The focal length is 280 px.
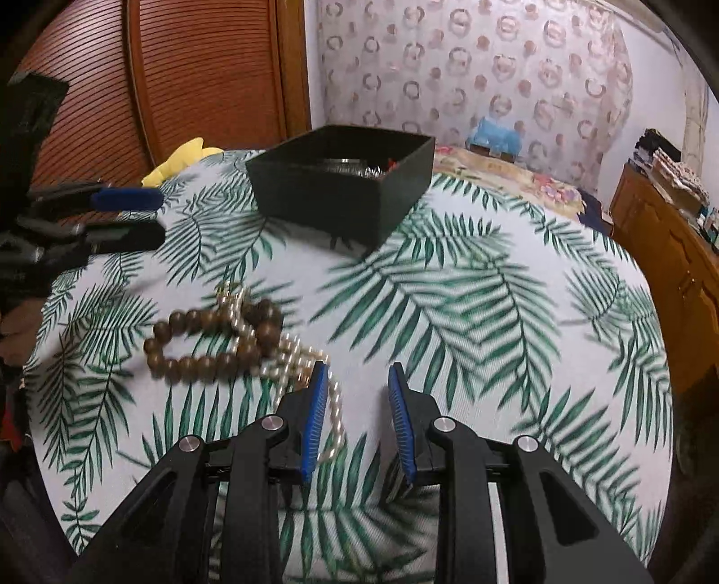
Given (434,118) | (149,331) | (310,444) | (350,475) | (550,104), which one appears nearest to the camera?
(310,444)

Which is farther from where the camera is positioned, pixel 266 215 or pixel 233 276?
pixel 266 215

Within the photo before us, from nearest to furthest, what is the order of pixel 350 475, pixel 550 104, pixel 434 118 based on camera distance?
pixel 350 475 → pixel 550 104 → pixel 434 118

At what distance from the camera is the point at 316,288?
0.180m

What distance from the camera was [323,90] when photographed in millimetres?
1810

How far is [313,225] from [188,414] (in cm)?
16.8

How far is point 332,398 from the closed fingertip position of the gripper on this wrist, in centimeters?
1.7

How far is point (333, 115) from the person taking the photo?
1.960 m

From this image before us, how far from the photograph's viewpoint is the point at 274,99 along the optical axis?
3.426 feet

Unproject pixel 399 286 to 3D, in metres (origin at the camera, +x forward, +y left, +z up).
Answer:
(0.179, -0.027, 0.011)

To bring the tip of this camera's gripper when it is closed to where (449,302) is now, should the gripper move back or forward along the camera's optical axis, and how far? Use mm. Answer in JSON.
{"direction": "forward", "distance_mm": 39}

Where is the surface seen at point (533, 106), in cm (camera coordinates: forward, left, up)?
(121.4, -116.9, 131.3)

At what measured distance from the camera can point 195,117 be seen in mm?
750

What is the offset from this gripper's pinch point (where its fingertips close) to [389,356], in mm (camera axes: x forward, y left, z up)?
(17, -16, 8)

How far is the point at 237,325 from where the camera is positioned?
0.147 meters

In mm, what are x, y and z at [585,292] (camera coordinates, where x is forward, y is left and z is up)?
(169, -185, 9)

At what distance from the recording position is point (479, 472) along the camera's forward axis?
5.7cm

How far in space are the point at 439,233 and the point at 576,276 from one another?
0.421 feet

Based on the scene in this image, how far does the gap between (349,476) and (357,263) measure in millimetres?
138

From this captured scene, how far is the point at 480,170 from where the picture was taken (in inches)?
40.30

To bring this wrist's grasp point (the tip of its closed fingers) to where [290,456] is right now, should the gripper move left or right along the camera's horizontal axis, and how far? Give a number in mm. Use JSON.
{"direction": "left", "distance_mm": 19}

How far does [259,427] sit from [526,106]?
2.134 meters

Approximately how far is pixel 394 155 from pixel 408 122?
1.943 meters

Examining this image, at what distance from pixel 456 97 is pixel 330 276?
6.628ft

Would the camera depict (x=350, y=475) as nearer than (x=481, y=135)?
Yes

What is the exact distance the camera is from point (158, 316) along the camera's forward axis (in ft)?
0.556
